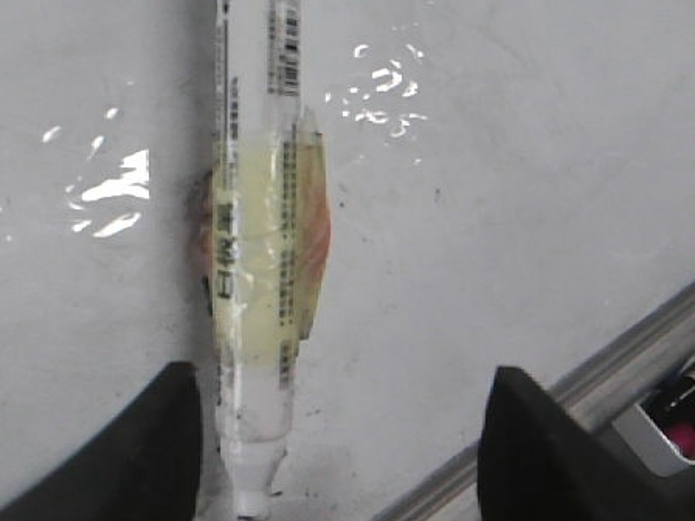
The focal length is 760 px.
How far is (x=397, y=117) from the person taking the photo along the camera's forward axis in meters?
0.178

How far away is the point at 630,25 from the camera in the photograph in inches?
8.53

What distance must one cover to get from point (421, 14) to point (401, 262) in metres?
0.059

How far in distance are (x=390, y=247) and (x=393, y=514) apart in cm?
6.1

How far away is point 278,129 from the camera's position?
0.453 feet

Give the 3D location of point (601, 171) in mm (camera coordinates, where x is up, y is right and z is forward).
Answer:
(25, 72, 217)

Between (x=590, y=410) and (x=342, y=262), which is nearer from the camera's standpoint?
(x=342, y=262)

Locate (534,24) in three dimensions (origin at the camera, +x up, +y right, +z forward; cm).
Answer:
(6.2, 4.9, 19.7)

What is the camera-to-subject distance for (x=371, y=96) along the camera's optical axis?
0.570 ft

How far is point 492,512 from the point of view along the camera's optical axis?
0.359ft

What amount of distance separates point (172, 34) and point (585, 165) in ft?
0.399

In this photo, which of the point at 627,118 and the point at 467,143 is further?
the point at 627,118

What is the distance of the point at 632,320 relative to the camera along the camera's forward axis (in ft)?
0.756

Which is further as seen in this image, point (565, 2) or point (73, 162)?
point (565, 2)

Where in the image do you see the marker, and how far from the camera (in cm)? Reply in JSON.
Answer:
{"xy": [258, 171], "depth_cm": 13.8}

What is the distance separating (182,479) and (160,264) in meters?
0.057

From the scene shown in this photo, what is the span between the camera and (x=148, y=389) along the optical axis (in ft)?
0.333

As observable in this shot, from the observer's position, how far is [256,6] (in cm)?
13.3
